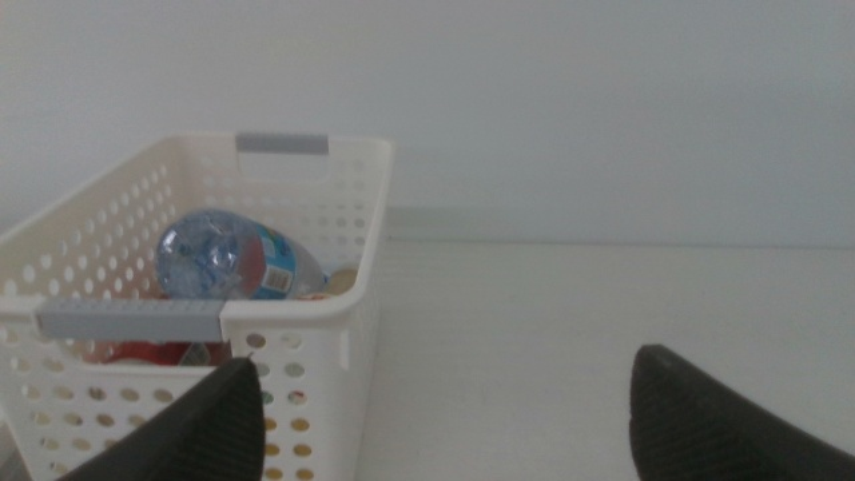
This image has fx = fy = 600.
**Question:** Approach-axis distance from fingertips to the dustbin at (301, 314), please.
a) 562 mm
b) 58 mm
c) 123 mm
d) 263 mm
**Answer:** c)

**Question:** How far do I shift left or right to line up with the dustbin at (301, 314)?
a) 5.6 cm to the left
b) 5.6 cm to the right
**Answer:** a)

